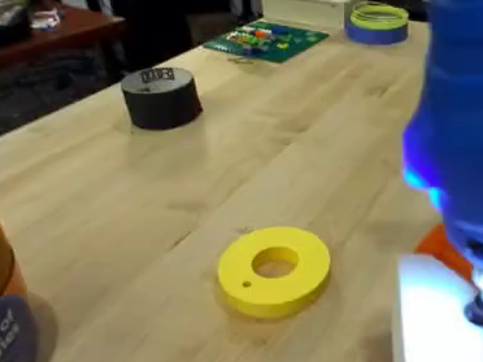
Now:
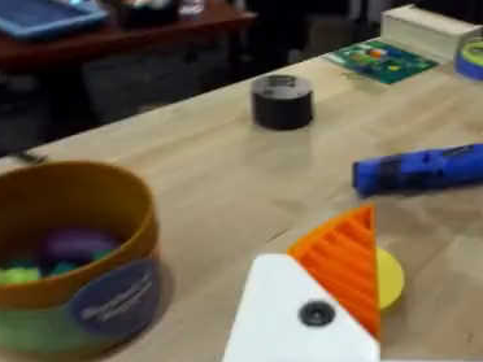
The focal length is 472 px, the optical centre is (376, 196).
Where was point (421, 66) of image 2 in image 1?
[311, 40]
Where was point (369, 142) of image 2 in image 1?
[267, 124]
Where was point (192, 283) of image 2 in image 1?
[82, 317]
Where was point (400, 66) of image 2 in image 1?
[289, 43]
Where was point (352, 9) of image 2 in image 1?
[234, 3]
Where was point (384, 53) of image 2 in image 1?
[270, 32]
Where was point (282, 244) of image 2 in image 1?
[189, 249]
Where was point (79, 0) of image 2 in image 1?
out of view
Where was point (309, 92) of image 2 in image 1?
[191, 81]
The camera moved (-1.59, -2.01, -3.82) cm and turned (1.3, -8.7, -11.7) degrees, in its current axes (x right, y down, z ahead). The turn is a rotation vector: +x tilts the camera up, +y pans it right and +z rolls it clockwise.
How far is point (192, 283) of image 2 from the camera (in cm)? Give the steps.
Same point in image 1: (82, 317)
Lens distortion: small
With the camera's turn undone = (82, 317) rotated by (-1.3, 8.7, 11.7) degrees = (155, 268)
Disparity in x = 155 − 192 = -37 px
Pixels from centre = 155 − 376 = -221 px
Depth = (focal length × move right − pixels from centre × move ahead) ÷ disparity = (472 × (-1.59) − (-221) × (-3.82)) ÷ (-37) = (-750.48 − 844.22) ÷ (-37) = -1594.7 ÷ (-37) = 43.1 cm
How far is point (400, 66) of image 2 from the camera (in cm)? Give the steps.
Same point in image 1: (289, 43)
Lens distortion: small
With the camera's turn undone = (289, 43) rotated by (-1.3, 8.7, 11.7) degrees = (392, 49)
Disparity in y = 49 − 66 = -17 px
Pixels from centre = 49 − 196 = -147 px
Depth = (focal length × move down − pixels from centre × move ahead) ÷ disparity = (472 × (-2.01) − (-147) × (-3.82)) ÷ (-17) = (-948.72 − 561.54) ÷ (-17) = -1510.26 ÷ (-17) = 88.8 cm
